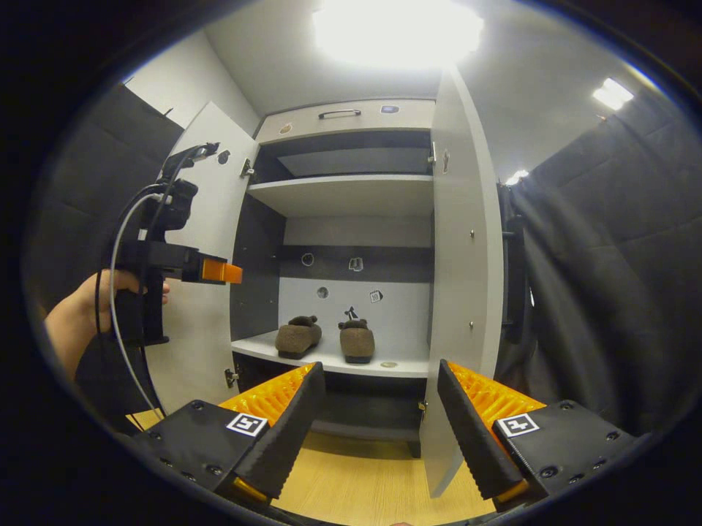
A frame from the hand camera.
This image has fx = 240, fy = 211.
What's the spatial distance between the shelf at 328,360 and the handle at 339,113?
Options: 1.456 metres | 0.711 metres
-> 0.711 metres
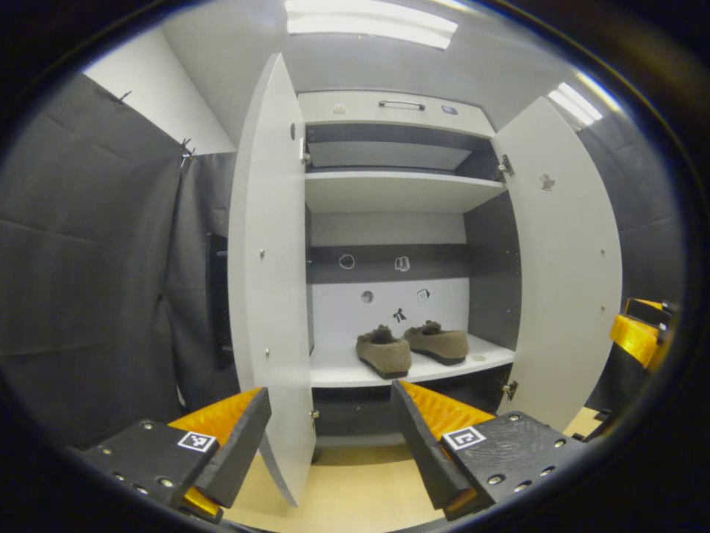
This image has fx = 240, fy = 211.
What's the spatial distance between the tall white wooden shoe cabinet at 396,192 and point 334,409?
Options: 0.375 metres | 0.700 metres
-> 0.700 metres
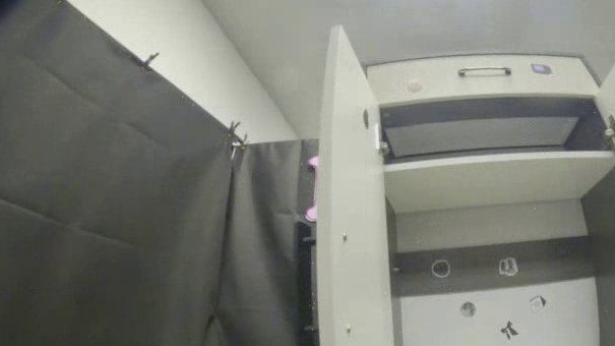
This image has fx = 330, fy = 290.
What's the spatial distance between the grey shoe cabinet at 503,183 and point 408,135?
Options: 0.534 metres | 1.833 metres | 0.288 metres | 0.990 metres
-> 0.288 metres
